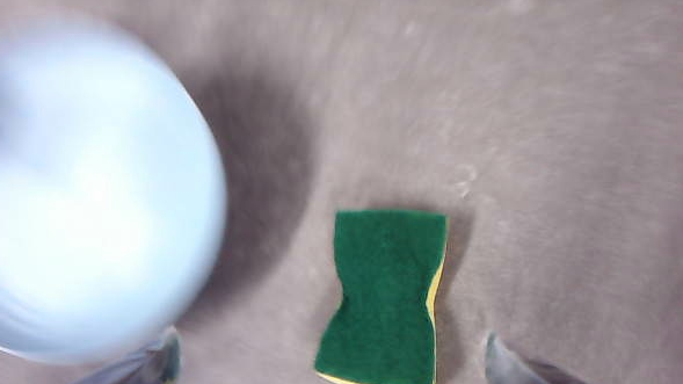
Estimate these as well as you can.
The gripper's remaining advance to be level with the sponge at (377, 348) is 0.128 meters.
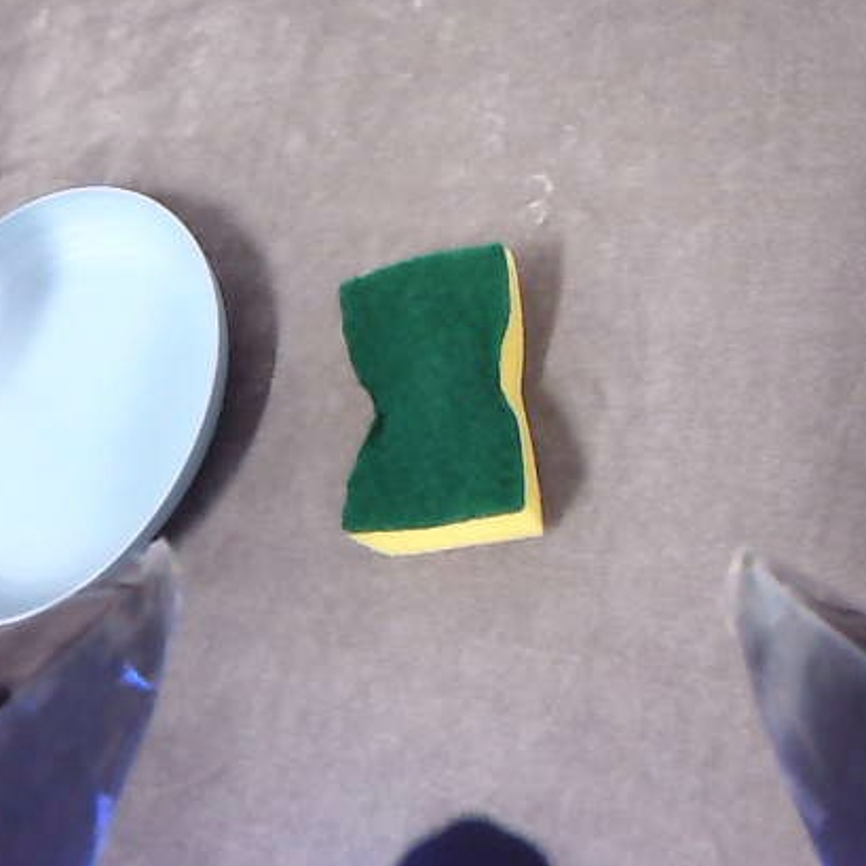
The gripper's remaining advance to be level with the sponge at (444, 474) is 0.169 meters.
